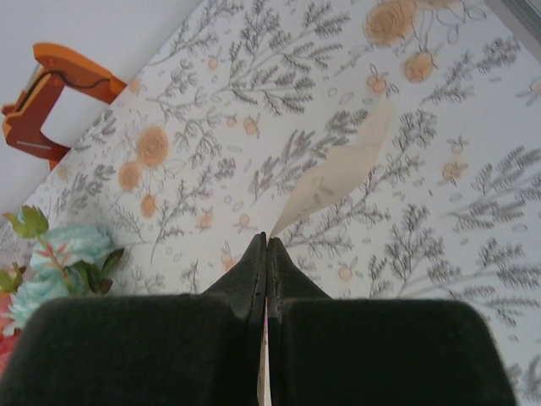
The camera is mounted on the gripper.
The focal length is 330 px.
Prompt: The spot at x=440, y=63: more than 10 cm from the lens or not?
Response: yes

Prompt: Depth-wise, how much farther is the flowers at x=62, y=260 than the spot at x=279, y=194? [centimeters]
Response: 4.2 cm

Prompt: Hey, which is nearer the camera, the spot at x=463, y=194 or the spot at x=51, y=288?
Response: the spot at x=463, y=194

